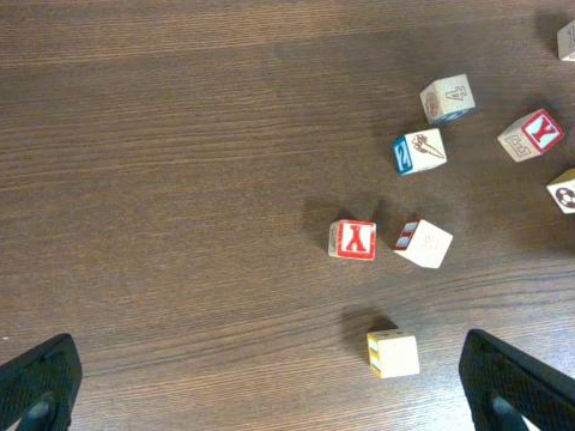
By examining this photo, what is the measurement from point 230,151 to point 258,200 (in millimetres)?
50

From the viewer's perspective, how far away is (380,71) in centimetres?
36.4

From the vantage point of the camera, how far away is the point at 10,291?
30.9 centimetres

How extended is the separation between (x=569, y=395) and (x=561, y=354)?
364 mm

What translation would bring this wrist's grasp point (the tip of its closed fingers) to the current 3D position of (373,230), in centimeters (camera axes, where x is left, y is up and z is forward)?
(-7.3, 2.2, 22.1)

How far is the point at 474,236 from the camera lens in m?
0.358

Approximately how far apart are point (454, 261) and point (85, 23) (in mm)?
393

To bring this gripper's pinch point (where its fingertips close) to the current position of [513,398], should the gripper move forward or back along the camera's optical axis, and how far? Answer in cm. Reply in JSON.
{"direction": "back", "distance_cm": 1.8}

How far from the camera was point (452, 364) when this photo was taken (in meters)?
0.345

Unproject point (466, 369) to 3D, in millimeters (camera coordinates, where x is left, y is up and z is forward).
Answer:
(-43, -37, 95)

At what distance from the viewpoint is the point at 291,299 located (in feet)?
1.097

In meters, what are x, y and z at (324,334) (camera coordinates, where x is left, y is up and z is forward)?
(-0.031, -0.102, 0.335)

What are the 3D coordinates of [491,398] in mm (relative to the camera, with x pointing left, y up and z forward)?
(-43, -39, 83)

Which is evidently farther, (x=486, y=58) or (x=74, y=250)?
(x=486, y=58)

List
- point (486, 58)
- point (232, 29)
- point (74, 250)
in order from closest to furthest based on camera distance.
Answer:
1. point (74, 250)
2. point (232, 29)
3. point (486, 58)

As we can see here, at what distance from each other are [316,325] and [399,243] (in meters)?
0.099

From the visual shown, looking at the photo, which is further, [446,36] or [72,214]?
[446,36]

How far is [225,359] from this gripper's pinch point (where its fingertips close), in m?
0.249

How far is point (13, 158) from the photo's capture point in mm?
320

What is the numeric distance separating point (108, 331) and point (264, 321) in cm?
12.9

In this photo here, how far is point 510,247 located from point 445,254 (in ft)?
0.208

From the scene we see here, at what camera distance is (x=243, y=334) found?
32.7cm

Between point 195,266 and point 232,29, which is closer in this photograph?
point 195,266

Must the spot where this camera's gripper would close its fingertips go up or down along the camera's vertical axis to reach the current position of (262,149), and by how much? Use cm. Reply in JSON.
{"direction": "up", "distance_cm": 9.3}

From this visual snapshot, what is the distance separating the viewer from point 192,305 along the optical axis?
1.065 ft

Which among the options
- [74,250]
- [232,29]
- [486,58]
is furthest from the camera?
[486,58]

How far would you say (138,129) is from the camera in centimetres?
33.4
